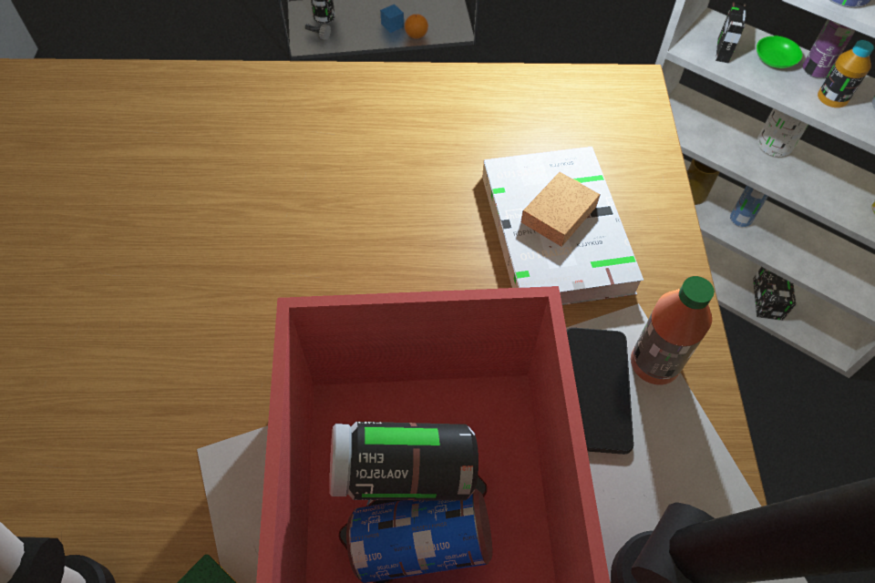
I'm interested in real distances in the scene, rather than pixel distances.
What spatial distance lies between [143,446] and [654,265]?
0.626 metres

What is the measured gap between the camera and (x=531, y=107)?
1037 mm

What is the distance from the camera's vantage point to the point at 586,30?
2.459 metres

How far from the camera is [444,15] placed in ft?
8.110

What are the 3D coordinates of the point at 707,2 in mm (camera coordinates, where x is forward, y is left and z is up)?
(1507, -566, 606)

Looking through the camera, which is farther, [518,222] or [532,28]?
[532,28]

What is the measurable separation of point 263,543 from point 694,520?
0.348 m

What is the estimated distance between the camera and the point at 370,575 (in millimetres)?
637

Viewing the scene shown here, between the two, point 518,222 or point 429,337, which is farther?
point 518,222

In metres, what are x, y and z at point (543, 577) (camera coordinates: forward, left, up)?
(0.691, -0.102, -0.275)

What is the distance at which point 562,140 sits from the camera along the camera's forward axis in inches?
39.48

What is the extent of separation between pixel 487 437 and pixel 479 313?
158 mm

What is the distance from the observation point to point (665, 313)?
2.348 feet

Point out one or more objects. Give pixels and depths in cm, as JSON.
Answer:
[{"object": "jar", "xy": [403, 461], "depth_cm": 59.5}, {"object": "bottle", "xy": [674, 332], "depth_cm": 71.4}]

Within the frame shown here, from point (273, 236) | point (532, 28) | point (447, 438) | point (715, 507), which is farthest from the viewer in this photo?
point (532, 28)

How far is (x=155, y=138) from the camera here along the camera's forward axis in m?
0.997

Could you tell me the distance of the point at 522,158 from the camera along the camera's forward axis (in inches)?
37.05

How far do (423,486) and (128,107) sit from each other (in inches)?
29.25
